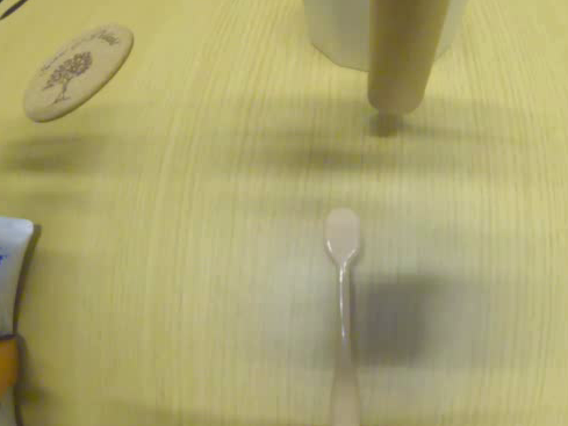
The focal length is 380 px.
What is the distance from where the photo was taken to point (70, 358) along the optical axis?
151mm

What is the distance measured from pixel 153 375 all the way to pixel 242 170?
0.11 meters

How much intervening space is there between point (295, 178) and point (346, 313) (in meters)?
0.07

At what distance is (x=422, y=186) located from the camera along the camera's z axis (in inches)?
5.76

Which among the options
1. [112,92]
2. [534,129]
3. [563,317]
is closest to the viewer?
[563,317]

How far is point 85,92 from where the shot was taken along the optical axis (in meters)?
0.20

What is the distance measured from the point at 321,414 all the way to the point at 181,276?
0.281ft

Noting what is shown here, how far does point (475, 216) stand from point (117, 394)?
18.1 centimetres

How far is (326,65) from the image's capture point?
17.5 cm

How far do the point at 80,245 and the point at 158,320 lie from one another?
0.06 m

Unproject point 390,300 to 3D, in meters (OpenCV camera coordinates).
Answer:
(0.040, 0.037, 0.134)

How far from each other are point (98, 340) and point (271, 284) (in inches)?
3.54

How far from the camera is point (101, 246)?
16.4 cm

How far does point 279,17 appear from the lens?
7.59 inches

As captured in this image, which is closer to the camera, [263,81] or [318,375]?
[318,375]

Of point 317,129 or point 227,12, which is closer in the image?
point 317,129

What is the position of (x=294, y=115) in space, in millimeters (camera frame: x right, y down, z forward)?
(3, -51, 167)

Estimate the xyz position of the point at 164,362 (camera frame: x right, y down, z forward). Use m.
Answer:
(-0.053, 0.069, 0.142)

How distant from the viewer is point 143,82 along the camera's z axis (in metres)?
0.19

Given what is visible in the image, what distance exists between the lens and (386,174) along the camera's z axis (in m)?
0.15

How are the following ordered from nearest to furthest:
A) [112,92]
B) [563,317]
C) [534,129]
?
[563,317], [534,129], [112,92]

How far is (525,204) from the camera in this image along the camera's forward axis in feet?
0.45

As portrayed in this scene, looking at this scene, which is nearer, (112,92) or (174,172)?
(174,172)
